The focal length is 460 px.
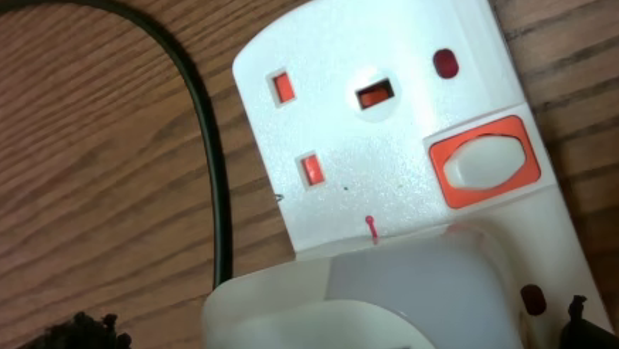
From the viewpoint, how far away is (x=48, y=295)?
0.209 metres

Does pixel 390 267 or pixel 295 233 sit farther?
pixel 295 233

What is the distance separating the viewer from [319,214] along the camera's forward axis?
0.116 m

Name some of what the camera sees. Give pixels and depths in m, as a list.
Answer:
- white elongated power strip (357,146): 0.109 m

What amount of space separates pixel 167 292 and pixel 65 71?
0.320 ft

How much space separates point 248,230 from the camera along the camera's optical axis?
0.158 meters

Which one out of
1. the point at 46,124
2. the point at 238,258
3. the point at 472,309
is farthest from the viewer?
the point at 46,124

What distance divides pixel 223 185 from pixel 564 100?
107 mm

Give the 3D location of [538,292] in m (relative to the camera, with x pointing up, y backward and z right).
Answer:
(-0.025, -0.095, 0.049)

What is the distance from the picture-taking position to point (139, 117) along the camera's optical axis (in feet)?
0.574

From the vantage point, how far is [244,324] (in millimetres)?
89

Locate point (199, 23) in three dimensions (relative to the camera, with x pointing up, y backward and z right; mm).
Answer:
(51, -159, -37)

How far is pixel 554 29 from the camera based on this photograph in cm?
11.0

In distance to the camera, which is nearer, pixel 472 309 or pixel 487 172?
pixel 472 309

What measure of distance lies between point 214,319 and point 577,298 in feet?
0.253

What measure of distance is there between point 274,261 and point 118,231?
7.1 centimetres

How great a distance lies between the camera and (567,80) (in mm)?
110

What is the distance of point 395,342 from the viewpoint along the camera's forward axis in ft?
0.243
